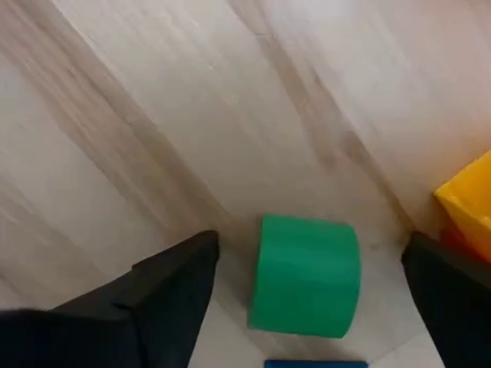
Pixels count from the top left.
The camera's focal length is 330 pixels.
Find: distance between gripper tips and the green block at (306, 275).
2.1 cm
